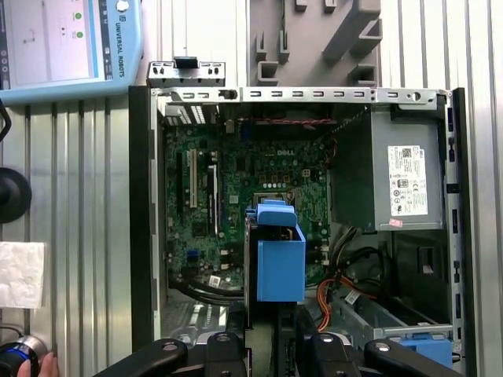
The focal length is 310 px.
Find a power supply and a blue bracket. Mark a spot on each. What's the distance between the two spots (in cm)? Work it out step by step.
Power supply: pixel (393, 181), depth ≈ 34.2 cm
Blue bracket: pixel (431, 348), depth ≈ 32.6 cm
Offset in the image plane ≈ 18.1 cm
Depth offset = 34.2 - 32.6 = 1.6 cm
Total distance = sqrt(offset in the image plane^2 + depth offset^2) = sqrt(18.1^2 + 1.6^2) = 18.2 cm
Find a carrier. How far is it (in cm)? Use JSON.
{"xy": [279, 259], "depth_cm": 12.5}
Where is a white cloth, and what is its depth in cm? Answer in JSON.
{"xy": [20, 276], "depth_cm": 45.5}
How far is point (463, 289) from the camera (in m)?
0.33
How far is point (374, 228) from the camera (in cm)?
34.0
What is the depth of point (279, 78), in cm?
49.0
